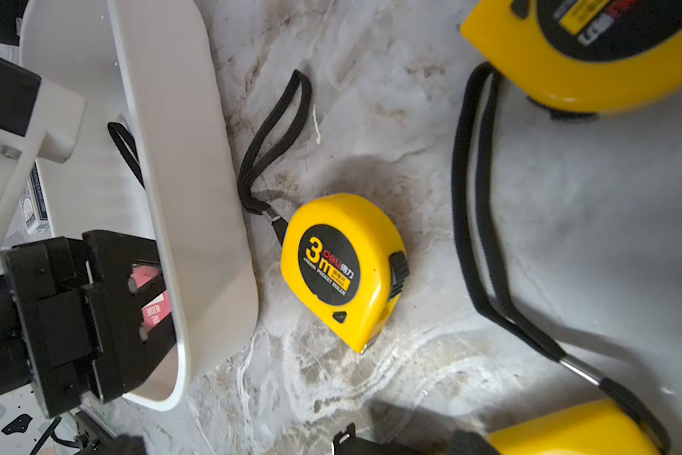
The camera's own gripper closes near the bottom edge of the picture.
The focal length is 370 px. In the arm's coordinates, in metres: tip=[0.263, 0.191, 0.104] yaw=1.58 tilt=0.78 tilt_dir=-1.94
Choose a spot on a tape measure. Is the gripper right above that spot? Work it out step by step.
Tape measure: at (345, 268)
Spot straight below the gripper: (442, 334)
Error right in the picture ≈ -0.032 m
Error up in the picture ≈ 0.027 m
Picture right, in the arm's axes = (cos(yaw), sin(yaw)) = (cos(1.58), sin(1.58)) = (-0.009, 1.000)
Picture up, in the arm's axes = (-sin(yaw), cos(yaw)) = (-1.000, -0.009)
Move = error right × picture right + error up × picture up = -0.032 × (-0.009, 1.000) + 0.027 × (-1.000, -0.009) = (-0.027, -0.032) m
Goal = tip + move = (0.263, 0.191) + (-0.027, -0.032) = (0.236, 0.159) m
Distance to move = √((-0.027)² + (-0.032)²) = 0.042 m
Lined up (within 0.02 m)? 0.042 ≥ 0.02, so no
